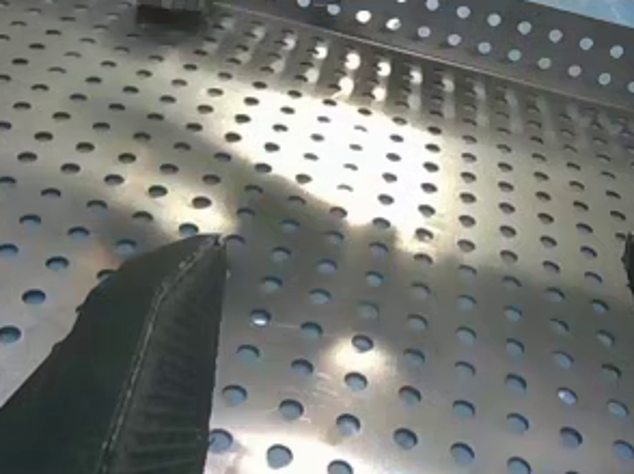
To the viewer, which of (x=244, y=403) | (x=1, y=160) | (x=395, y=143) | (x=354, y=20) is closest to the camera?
(x=244, y=403)

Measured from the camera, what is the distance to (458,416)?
235mm

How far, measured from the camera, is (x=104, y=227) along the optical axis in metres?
0.268

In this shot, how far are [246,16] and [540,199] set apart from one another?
0.562 feet

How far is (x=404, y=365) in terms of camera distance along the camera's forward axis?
0.246 meters

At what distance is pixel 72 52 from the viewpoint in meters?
0.345

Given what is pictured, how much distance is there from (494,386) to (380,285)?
0.158 ft

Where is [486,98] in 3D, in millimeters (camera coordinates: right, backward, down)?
(78, -387, -64)

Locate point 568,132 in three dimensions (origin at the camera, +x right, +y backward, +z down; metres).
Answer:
(0.113, -0.379, -0.047)

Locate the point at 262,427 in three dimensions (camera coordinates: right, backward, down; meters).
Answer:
(-0.014, -0.219, 0.049)

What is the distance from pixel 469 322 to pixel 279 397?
0.232ft

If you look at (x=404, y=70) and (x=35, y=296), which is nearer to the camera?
(x=35, y=296)

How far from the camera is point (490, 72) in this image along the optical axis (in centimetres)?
40.6

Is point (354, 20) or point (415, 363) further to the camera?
point (354, 20)

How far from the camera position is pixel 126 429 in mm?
68

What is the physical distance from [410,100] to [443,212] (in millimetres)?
82

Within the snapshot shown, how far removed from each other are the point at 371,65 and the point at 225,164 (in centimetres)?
11.5

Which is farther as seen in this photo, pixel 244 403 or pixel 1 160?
pixel 1 160

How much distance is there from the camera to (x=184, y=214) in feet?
0.919

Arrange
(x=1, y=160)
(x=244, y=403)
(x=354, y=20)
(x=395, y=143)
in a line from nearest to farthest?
(x=244, y=403) < (x=1, y=160) < (x=395, y=143) < (x=354, y=20)

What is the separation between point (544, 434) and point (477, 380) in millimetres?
24

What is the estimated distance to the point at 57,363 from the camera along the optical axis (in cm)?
7.5

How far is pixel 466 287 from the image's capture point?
27.8 centimetres
